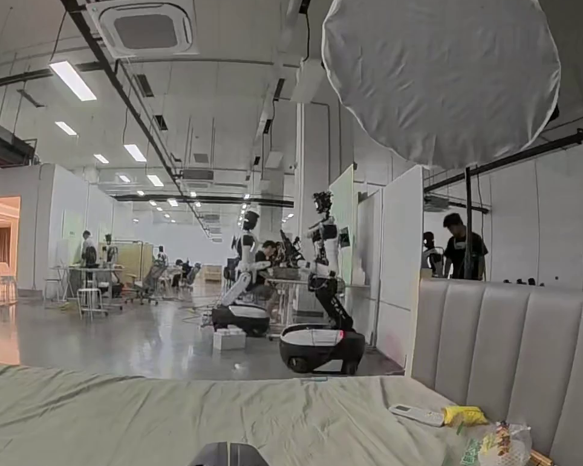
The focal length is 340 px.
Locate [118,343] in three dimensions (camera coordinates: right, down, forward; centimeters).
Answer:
(-187.0, 116.3, 324.4)

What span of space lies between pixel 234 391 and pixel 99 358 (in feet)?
8.27

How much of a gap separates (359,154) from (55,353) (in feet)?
20.86

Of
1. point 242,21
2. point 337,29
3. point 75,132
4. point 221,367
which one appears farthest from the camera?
point 75,132

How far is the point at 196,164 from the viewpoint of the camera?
7.91 metres

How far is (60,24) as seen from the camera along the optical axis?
140.87 inches

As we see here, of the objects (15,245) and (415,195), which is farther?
(15,245)

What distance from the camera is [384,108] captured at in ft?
4.05

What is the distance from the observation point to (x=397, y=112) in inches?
47.99

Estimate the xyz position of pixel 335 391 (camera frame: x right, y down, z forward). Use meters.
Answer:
(0.144, 0.460, 0.941)

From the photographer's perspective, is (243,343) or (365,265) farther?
(365,265)

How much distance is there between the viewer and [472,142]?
114.3cm

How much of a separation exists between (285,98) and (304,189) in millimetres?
2112

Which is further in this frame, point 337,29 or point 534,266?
point 534,266

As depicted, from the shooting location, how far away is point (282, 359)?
2851 millimetres

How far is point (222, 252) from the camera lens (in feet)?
22.74

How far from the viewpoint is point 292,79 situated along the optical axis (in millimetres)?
6559

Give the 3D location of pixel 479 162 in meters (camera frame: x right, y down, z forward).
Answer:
(0.701, -0.285, 1.169)

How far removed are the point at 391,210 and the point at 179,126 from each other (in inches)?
239.24

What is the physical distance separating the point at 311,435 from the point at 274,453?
0.12 meters

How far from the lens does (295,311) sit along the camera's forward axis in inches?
175.98

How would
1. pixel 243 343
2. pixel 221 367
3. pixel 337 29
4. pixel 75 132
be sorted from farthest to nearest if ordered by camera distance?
pixel 75 132 > pixel 243 343 > pixel 221 367 > pixel 337 29

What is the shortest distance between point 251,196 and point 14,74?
5.36 metres
